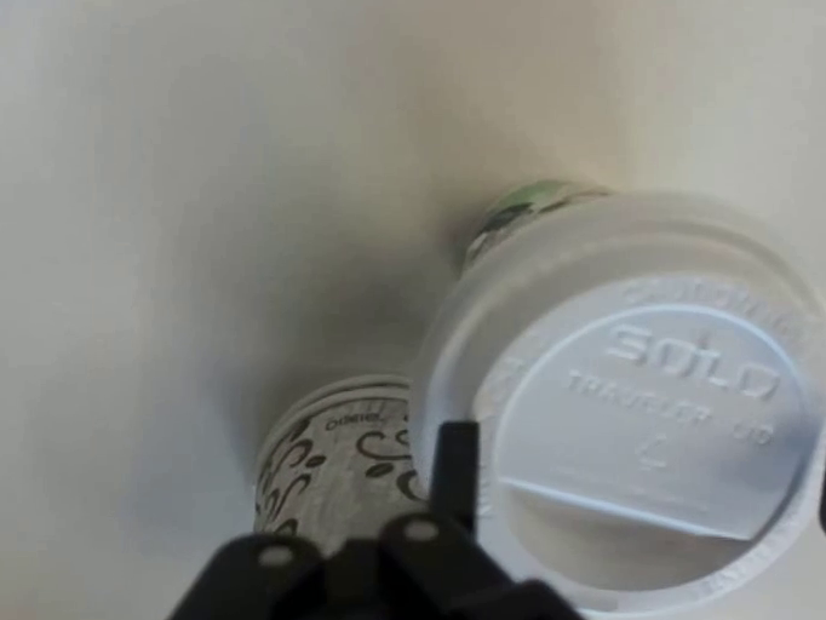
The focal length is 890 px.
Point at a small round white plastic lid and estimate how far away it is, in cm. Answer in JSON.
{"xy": [635, 344], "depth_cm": 15.8}
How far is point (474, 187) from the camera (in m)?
0.274
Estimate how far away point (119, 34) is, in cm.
25.0
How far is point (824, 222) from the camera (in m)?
0.286
